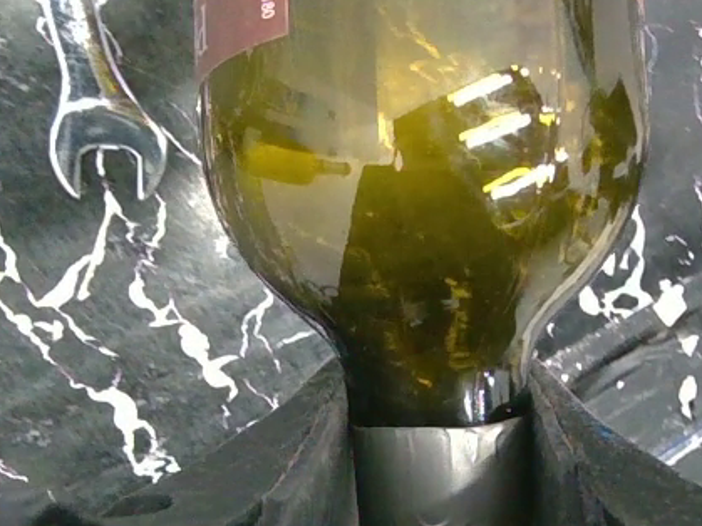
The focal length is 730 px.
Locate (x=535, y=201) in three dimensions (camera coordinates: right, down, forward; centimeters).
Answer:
(2.5, -0.8, 9.5)

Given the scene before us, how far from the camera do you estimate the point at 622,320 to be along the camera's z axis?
0.340 meters

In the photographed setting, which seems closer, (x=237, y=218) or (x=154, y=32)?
(x=237, y=218)

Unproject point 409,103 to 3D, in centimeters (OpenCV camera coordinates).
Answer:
(0.8, -2.0, 9.1)

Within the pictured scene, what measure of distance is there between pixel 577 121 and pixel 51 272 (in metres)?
0.195

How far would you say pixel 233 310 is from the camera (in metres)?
0.268

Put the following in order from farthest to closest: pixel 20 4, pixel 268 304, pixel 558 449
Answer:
pixel 268 304 → pixel 20 4 → pixel 558 449

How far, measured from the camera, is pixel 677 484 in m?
0.076

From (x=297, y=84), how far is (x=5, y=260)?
17.4 cm

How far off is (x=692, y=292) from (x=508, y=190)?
0.306 meters

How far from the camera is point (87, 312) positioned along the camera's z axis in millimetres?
251

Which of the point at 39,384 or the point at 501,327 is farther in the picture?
the point at 39,384

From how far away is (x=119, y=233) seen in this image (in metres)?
0.246

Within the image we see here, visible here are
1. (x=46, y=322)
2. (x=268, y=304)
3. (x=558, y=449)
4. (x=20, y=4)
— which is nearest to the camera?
(x=558, y=449)

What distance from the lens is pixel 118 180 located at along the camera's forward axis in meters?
0.240

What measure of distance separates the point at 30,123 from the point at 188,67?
1.89 inches

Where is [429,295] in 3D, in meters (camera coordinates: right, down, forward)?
(0.011, 0.005, 0.100)

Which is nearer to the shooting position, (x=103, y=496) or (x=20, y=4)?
(x=20, y=4)

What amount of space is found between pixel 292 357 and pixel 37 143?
11.4 centimetres

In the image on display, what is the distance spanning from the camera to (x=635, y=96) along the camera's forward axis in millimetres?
103

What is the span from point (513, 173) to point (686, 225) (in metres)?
0.278

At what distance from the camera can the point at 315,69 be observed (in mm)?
94

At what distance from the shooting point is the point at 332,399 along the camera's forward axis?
0.369 ft
